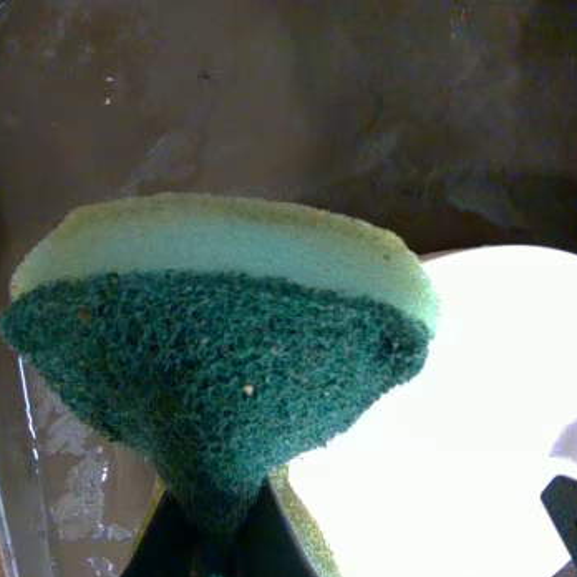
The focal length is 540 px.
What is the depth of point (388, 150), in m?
0.166
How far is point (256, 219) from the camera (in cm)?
7.0
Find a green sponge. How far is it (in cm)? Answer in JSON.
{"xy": [218, 320], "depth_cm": 6.5}
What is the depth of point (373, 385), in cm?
7.4
